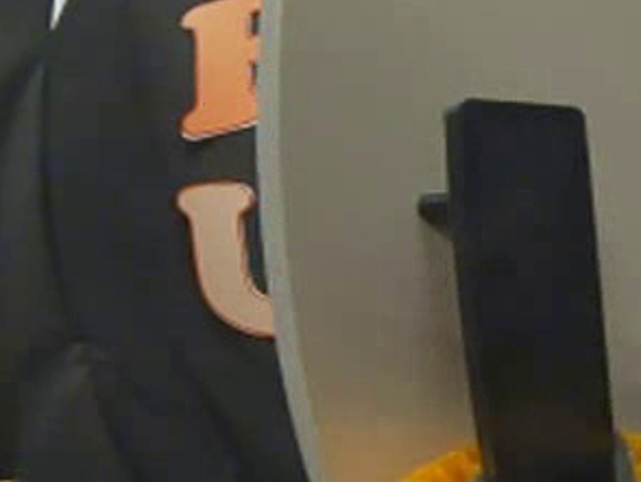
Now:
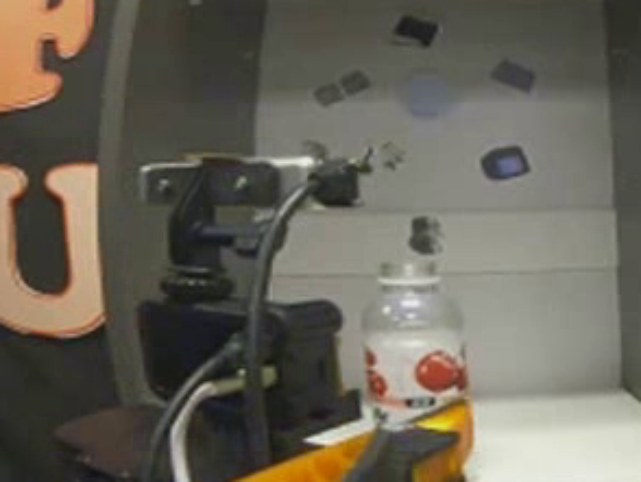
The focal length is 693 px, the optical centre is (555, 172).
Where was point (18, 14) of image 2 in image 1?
[223, 41]
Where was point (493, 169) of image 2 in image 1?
out of view
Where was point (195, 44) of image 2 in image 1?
hidden
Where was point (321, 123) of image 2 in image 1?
hidden
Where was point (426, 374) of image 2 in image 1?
hidden
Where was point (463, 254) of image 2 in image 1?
out of view
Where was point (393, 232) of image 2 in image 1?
hidden
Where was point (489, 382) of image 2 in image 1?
out of view
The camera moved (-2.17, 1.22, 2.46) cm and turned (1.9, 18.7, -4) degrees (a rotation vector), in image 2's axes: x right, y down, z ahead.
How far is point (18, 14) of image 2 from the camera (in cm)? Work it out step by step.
In image 1: (223, 41)
Lens distortion: too large to triangulate
Estimated depth ≈ 72.9 cm
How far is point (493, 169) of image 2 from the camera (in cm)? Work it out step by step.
In image 1: out of view, so can't triangulate
Estimated depth ≈ 70.7 cm
